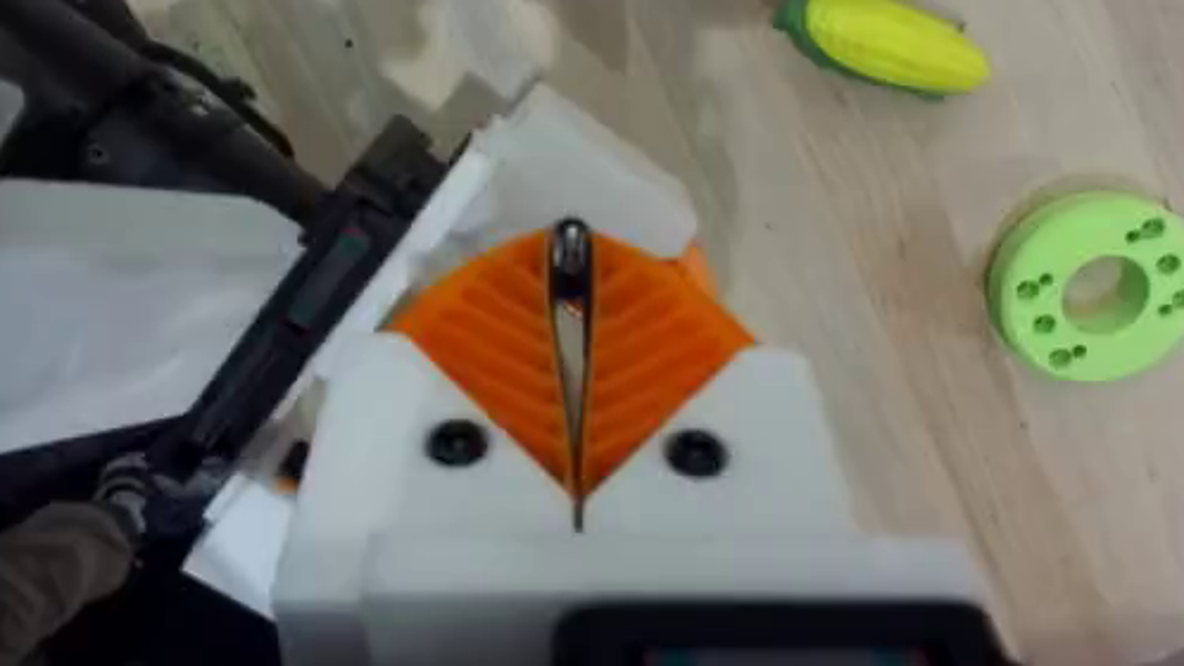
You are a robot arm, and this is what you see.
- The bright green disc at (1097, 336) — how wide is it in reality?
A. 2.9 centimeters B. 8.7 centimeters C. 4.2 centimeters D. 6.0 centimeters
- B
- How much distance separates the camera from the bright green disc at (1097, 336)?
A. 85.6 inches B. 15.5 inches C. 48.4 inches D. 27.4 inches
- B
